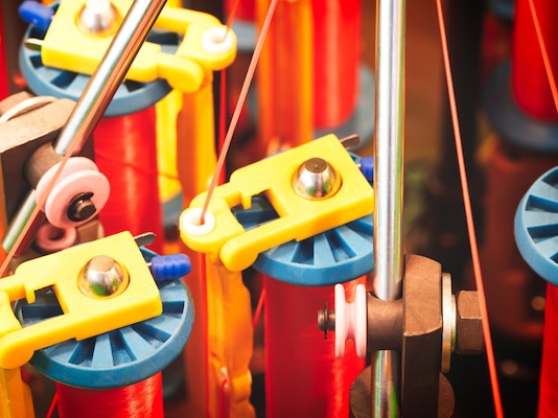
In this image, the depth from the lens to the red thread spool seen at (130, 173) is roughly 39.6 in.
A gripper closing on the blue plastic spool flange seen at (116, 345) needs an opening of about 2.8 in.
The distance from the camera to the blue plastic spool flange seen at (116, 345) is 34.8 in.
